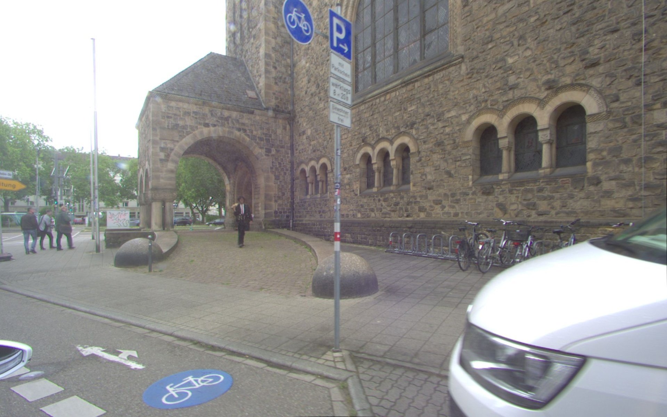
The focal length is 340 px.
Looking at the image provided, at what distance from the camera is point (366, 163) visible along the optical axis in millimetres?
14563

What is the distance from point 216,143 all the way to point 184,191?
51414 millimetres

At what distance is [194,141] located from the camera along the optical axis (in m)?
16.4

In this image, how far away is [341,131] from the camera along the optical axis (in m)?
3.77

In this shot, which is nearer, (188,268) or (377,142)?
(188,268)

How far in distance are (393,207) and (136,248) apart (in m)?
8.51

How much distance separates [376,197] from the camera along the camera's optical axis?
44.2 feet

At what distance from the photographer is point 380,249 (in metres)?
12.7

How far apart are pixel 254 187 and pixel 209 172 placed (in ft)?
161

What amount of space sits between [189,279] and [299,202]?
11.0m

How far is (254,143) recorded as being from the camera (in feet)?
59.3

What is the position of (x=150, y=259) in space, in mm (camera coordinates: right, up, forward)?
(-4821, -1132, 8983)

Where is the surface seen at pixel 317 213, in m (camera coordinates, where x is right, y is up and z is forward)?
(-0.81, 0.09, 17.17)

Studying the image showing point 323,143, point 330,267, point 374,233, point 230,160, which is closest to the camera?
point 330,267

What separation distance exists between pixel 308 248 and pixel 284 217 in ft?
23.9

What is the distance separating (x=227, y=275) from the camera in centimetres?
843

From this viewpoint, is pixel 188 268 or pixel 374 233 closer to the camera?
pixel 188 268

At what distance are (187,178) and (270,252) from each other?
57.3m

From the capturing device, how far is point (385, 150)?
13.4 m

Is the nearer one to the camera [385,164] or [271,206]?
[385,164]

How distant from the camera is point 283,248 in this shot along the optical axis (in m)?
12.8

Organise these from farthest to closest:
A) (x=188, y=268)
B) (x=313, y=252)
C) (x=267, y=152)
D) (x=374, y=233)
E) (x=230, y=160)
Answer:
(x=230, y=160) > (x=267, y=152) > (x=374, y=233) > (x=313, y=252) > (x=188, y=268)

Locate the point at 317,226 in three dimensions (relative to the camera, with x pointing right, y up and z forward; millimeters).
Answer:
(-803, -537, 16915)
